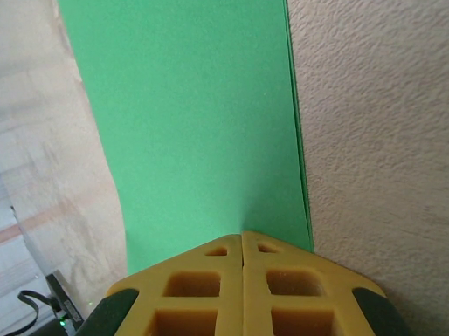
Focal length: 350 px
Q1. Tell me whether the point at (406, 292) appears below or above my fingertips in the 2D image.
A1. below

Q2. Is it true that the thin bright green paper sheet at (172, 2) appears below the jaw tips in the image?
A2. no

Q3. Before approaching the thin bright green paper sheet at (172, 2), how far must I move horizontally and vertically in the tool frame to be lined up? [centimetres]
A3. left by 1.8, up by 6.2

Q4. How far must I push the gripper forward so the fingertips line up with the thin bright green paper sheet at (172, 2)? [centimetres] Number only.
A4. 1.5

